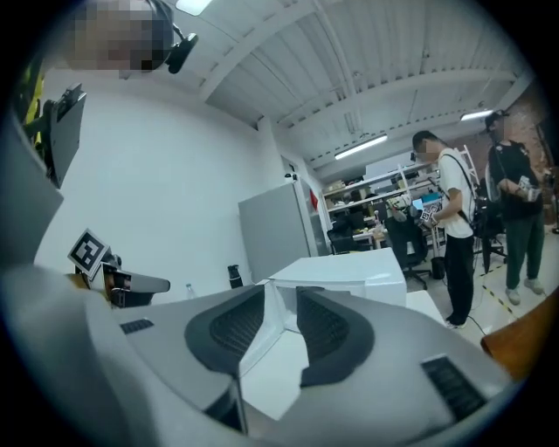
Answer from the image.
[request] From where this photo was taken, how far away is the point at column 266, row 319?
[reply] about 42.4 cm
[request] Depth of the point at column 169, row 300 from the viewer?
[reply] about 58.7 cm
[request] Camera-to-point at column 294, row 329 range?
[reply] about 43.8 cm
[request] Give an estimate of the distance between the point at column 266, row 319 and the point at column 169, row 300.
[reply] about 64.6 cm
